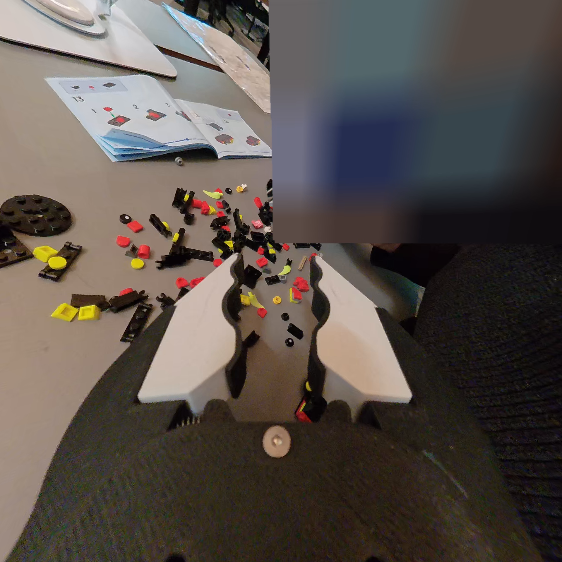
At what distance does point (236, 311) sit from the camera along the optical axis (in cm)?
10.7

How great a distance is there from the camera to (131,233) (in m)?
0.185

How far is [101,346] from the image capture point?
138mm

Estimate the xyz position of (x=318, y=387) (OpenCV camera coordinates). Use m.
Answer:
(0.012, 0.035, 0.076)

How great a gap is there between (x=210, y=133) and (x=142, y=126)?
10.0 cm

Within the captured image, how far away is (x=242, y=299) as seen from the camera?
203 millimetres

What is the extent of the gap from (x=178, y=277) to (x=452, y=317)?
0.241 m

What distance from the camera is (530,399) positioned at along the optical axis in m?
0.142

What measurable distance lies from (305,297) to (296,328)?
4.8 cm

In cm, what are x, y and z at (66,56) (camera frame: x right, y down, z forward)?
(-22.5, -23.5, 24.7)

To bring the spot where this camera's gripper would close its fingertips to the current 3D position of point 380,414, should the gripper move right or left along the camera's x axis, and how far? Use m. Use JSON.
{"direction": "right", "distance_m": 0.025}

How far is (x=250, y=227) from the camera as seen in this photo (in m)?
0.271

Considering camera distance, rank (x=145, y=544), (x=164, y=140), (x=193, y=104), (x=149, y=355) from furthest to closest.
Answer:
(x=193, y=104), (x=164, y=140), (x=149, y=355), (x=145, y=544)

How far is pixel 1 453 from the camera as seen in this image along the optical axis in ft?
0.328

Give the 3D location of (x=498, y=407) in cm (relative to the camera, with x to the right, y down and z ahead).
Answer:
(14.5, 8.4, 15.7)

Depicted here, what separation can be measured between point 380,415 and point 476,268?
0.218 m

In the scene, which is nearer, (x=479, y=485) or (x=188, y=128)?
(x=479, y=485)

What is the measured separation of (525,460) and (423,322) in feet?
0.435

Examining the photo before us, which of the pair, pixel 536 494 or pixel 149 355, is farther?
pixel 536 494

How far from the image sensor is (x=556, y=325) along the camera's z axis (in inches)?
5.76

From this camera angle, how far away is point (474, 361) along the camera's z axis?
0.590 ft

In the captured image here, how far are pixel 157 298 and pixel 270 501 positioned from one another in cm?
15.1

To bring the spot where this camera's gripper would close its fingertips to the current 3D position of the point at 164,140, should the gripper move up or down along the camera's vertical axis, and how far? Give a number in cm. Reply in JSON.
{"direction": "up", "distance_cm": 12.8}

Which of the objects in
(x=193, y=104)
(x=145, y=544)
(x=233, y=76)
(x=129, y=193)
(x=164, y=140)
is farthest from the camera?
(x=233, y=76)

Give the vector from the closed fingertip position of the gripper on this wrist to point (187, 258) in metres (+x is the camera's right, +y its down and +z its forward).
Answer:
(-0.077, -0.005, 0.042)

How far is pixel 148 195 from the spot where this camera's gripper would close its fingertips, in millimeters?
149
